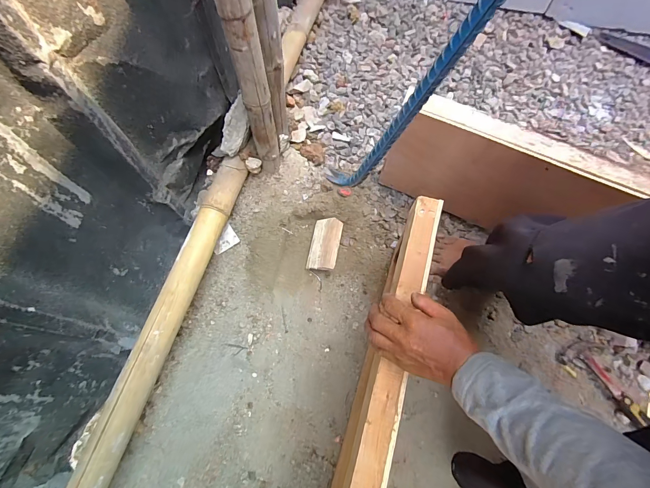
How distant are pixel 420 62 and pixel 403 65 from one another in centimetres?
5.6

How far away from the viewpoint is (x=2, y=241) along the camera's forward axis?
387mm

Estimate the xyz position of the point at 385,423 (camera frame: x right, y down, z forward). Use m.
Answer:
(0.079, 0.233, 0.429)

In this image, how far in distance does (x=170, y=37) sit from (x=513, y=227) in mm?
573

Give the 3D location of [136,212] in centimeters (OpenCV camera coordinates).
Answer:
(-33.8, -5.6, 59.3)

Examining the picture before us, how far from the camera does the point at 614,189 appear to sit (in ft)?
1.772

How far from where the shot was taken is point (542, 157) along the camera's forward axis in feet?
1.826

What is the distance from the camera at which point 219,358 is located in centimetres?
71.8

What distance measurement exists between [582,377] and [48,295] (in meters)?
1.015

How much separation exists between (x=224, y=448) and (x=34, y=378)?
0.362 meters

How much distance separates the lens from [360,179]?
524 millimetres

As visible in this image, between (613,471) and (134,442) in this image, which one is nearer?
(613,471)

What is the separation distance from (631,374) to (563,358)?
15.7 cm

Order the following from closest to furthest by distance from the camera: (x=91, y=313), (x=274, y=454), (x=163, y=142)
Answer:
(x=91, y=313), (x=163, y=142), (x=274, y=454)

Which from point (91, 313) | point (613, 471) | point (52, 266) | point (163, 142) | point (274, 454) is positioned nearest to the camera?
point (613, 471)

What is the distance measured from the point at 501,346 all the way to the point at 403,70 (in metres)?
0.812

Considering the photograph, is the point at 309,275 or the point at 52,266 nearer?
the point at 52,266

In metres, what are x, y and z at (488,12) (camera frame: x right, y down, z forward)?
(0.141, -0.199, 0.284)

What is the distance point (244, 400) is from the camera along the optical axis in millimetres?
694

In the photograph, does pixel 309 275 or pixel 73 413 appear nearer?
pixel 73 413

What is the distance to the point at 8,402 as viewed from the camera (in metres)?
0.451

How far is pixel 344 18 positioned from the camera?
3.557 ft

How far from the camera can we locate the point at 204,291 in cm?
75.2
